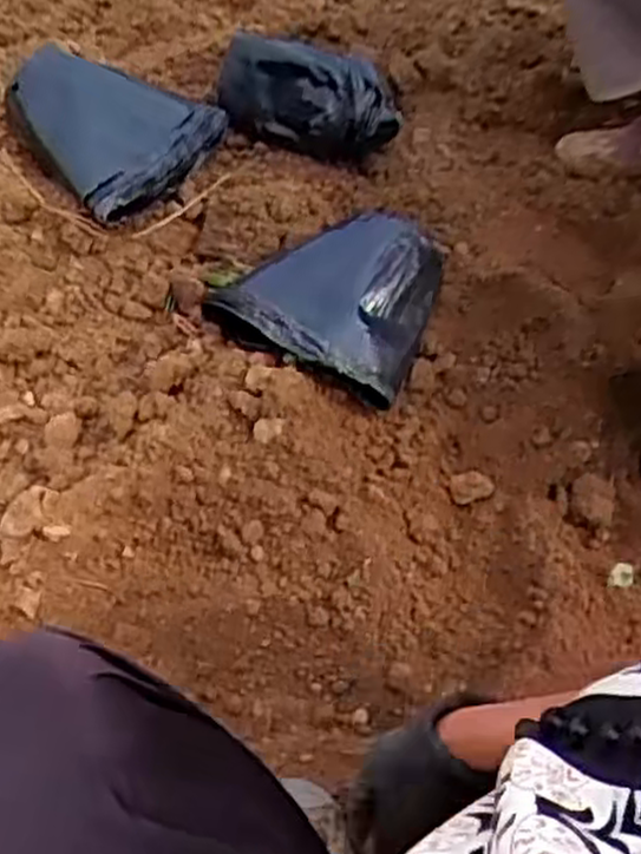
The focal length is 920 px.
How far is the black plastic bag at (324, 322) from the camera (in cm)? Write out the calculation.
Edge pixels: (210, 290), (401, 389)
True size ≈ 21.8 cm
Size in the image = sqrt((401 - 210)^2 + (389 - 290)^2) = 215 px
Depth = focal length * true size / size in the image = 920 * 21.8 / 215 = 93.3 cm
